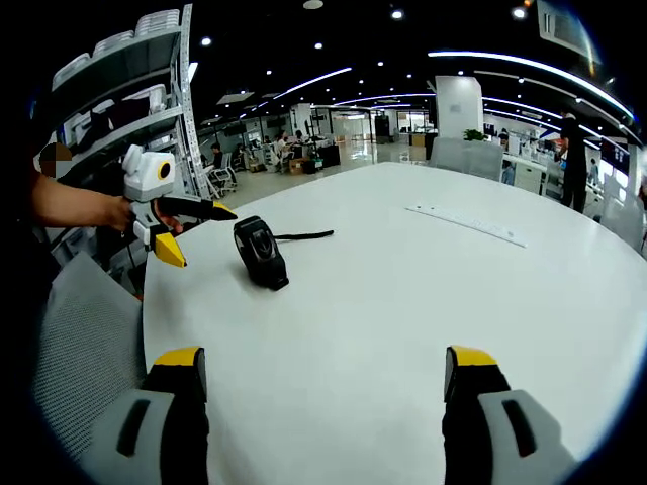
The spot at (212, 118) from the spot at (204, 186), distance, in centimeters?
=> ~562 cm
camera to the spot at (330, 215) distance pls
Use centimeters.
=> ~48 cm
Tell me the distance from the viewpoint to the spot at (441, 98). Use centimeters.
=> ~369 cm
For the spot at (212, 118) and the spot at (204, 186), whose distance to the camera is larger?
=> the spot at (212, 118)
